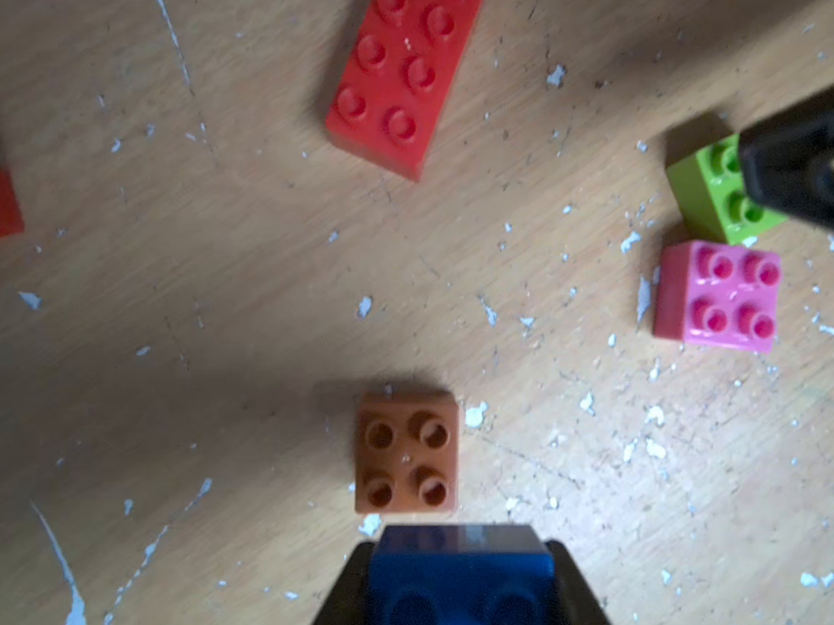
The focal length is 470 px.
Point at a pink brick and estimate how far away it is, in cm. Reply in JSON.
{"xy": [719, 284], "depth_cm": 15.4}
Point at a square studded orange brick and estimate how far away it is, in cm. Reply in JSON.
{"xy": [404, 425], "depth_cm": 14.5}
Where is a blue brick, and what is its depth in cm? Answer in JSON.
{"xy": [460, 583], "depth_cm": 7.5}
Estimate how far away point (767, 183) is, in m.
0.097
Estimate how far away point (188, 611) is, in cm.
15.5
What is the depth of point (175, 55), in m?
0.155
